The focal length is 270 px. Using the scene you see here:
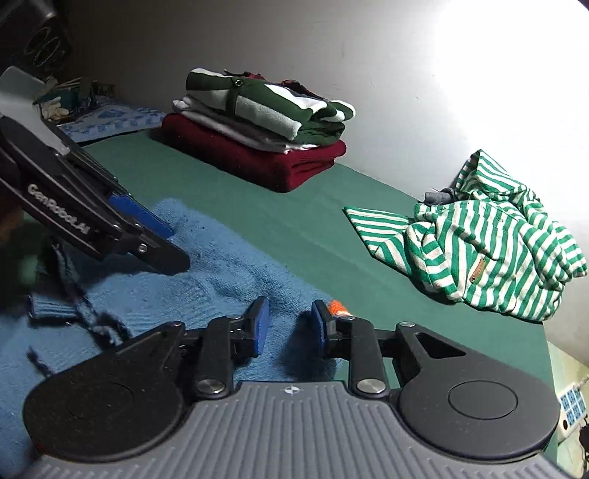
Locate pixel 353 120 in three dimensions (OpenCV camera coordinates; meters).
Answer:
(0.119, -0.226, 0.483)

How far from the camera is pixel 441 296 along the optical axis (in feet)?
0.860

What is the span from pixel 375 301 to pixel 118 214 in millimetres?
213

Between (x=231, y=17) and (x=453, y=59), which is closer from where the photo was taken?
(x=453, y=59)

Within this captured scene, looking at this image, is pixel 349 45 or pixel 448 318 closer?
pixel 448 318

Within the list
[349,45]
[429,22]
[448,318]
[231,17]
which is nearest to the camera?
[448,318]

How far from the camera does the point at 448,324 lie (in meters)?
0.228

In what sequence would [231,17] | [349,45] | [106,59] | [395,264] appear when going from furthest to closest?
[106,59] > [231,17] > [349,45] > [395,264]

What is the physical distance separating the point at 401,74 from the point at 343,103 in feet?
0.464

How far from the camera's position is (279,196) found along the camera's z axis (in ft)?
1.169

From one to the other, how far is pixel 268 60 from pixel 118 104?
49.7cm

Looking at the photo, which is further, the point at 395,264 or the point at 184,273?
the point at 395,264

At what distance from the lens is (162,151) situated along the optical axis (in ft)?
1.284

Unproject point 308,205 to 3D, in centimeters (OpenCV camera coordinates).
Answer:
(2.2, -4.3, 35.4)

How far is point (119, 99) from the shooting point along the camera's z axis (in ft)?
2.474

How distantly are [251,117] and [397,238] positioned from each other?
24.1 centimetres

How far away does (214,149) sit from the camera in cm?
37.0

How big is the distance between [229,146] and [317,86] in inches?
9.98

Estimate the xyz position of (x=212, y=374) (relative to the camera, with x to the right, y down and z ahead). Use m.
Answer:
(-0.020, 0.034, 0.060)

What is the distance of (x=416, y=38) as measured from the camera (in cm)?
35.6

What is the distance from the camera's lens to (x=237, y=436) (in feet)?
0.128

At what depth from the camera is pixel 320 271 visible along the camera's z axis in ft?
0.825

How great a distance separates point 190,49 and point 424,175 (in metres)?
0.650
